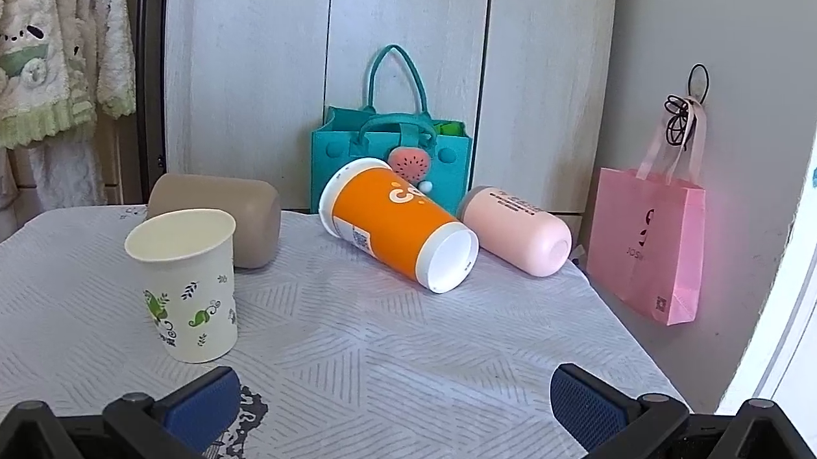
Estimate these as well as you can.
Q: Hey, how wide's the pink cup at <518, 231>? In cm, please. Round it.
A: ~6 cm
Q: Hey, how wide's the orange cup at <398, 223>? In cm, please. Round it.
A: ~7 cm
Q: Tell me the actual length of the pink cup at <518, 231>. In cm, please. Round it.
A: ~12 cm
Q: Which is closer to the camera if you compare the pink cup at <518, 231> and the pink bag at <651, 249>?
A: the pink cup
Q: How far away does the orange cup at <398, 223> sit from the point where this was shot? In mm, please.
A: ~392 mm
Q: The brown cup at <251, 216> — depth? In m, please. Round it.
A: ~0.37 m
